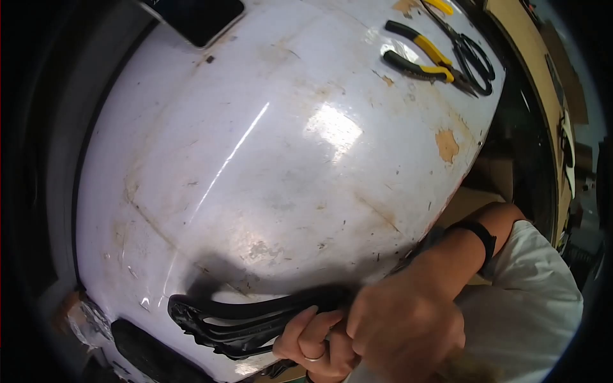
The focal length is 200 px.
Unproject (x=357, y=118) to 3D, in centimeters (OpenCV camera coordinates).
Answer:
(4.3, -6.7, 18.2)

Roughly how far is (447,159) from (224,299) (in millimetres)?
325

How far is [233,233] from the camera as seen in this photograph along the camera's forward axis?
0.189 meters

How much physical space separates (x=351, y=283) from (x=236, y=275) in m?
0.135

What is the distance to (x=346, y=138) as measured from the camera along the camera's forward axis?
7.24 inches

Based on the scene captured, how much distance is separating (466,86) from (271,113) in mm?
255

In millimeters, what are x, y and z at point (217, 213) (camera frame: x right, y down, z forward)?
(-97, 27, 184)

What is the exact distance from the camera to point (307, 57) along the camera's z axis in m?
0.166

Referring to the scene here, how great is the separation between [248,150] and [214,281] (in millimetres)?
160

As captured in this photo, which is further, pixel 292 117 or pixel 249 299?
pixel 249 299

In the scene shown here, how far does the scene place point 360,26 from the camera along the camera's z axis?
16.3cm

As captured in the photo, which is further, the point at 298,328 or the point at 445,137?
the point at 445,137

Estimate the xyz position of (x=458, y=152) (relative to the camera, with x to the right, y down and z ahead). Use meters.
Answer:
(0.185, -0.044, 0.199)

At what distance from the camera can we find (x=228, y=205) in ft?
0.605

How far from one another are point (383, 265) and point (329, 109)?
0.184 m

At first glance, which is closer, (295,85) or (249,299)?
(295,85)

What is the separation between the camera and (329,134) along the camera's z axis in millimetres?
182

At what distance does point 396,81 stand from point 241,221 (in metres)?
0.221

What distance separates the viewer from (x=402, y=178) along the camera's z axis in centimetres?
19.6

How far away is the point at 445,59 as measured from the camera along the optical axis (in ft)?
0.534

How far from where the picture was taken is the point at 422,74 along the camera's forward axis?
0.167 m
